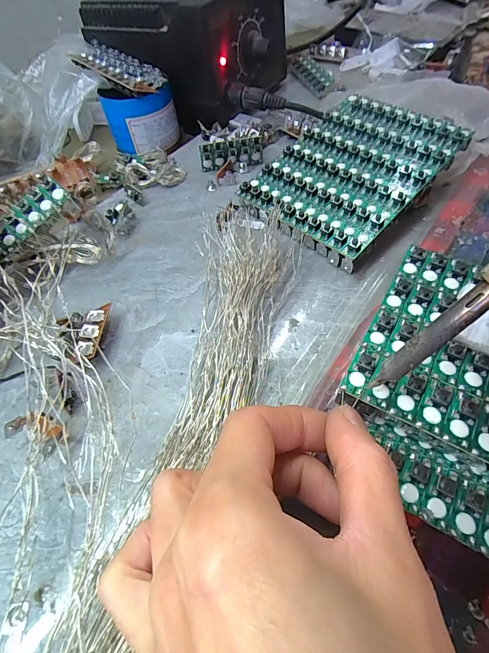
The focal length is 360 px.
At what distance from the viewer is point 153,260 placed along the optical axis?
0.225 metres

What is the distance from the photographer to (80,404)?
0.172m

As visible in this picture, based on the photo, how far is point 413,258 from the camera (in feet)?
0.556

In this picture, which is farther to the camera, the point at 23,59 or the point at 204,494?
the point at 23,59

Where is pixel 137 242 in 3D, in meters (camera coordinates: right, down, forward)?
(-0.070, -0.055, 0.234)

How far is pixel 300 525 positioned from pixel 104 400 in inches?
4.81

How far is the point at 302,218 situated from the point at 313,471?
0.485ft

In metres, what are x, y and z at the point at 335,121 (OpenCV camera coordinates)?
(0.065, -0.146, 0.255)

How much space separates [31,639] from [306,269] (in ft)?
0.665

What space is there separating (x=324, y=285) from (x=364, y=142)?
0.370ft

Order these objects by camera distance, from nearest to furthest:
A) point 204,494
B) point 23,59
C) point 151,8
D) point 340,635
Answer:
point 340,635 → point 204,494 → point 151,8 → point 23,59

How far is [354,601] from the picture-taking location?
0.070m

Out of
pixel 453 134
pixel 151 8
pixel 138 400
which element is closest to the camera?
pixel 138 400

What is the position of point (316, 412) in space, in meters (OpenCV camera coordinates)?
(0.026, 0.031, 0.128)

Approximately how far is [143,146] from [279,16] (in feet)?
0.543

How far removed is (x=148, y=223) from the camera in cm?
24.4

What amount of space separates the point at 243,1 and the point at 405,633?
1.199 feet

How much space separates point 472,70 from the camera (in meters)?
0.280

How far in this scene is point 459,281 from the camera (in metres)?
0.163

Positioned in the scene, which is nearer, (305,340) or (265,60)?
(305,340)

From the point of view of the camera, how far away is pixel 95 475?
0.155m

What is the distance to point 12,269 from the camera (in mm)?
201

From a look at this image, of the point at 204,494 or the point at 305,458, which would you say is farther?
the point at 305,458
